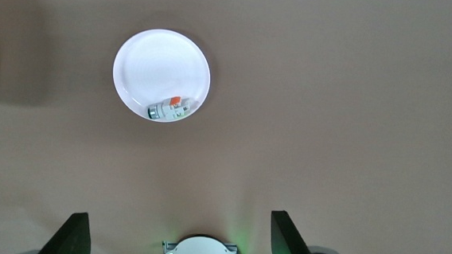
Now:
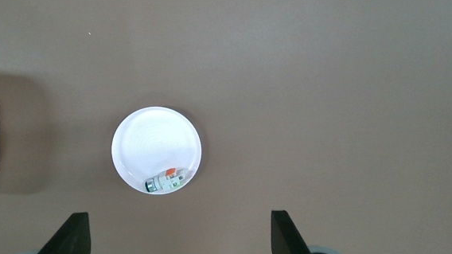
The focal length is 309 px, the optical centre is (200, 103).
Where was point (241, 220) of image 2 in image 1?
[243, 152]
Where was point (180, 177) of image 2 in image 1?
[184, 108]
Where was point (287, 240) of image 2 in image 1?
on the gripper
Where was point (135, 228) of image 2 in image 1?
[136, 149]
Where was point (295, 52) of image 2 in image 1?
out of view
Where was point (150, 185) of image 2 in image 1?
[152, 113]
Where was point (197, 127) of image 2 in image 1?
[207, 54]
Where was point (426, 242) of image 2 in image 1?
[421, 190]
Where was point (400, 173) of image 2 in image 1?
[417, 125]
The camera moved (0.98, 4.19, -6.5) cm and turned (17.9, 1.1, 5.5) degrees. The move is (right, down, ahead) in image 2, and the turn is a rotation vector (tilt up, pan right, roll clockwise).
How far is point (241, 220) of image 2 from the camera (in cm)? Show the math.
Same point in image 1: (243, 152)
Lens distortion: small
Without the rotation = (243, 152) rotated by (-17.9, -1.1, -5.5) degrees = (251, 255)
Disparity in y = 255 - 220 = 35 px
Pixels from centre = 255 - 103 = 152 px
Depth = (focal length * move down - pixels from centre * move ahead) / disparity = (309 * 4.19 - 152 * (-6.5)) / 35 = (1294.71 - (-988)) / 35 = 2282.71 / 35 = 65.2 cm
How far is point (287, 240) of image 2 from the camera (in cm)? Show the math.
Same point in image 1: it moves with the camera, so can't triangulate
Estimated depth ≈ 12.0 cm
